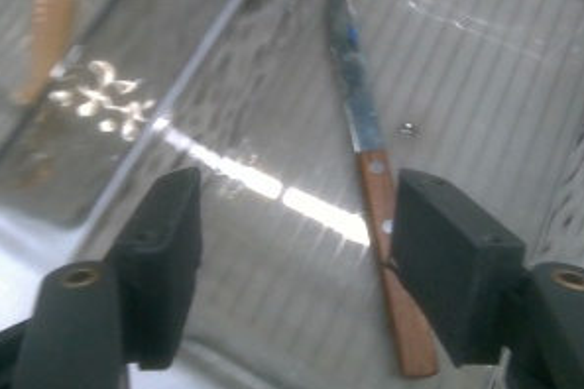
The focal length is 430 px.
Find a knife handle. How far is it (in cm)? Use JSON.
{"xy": [408, 323], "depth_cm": 17.8}
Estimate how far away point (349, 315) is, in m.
0.190
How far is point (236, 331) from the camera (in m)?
0.191
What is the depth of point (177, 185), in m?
0.093
